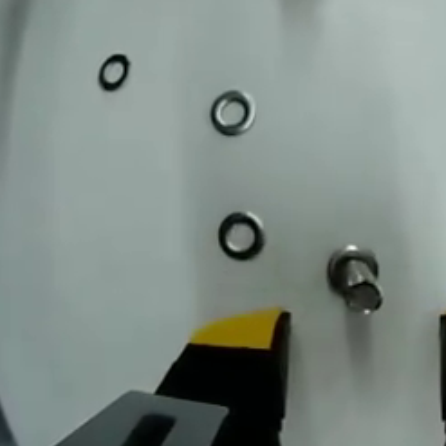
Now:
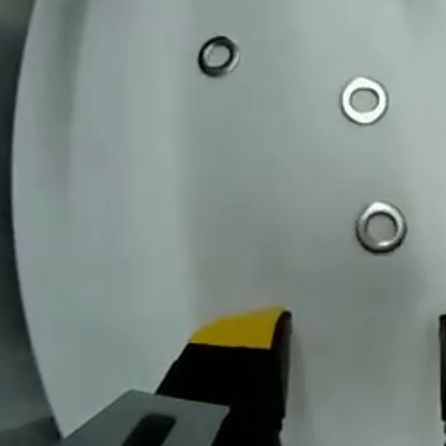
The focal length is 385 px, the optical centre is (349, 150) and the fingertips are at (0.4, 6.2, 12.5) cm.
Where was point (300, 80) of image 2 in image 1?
[184, 94]
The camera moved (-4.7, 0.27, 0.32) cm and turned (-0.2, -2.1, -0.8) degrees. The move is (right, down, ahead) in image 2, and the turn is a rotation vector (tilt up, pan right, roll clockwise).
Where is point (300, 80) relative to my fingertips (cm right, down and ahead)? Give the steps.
Match in image 1: (184, 94)
Lens distortion: too large to triangulate
Depth ≈ 15.6 cm
Right of the camera = (x - centre x) × depth / focal length = (300 - 349) × 15.6 / 385 = -2.0 cm
Down from the camera = (y - centre y) × depth / focal length = (80 - 150) × 15.6 / 385 = -2.8 cm
From the fingertips = (right, down, depth) - fingertips = (-2.0, -2.8, 15.6) - (0.4, 6.2, 12.5) = (-2.4, -9.0, 3.1) cm
Would the fingertips close on that exact spot? no
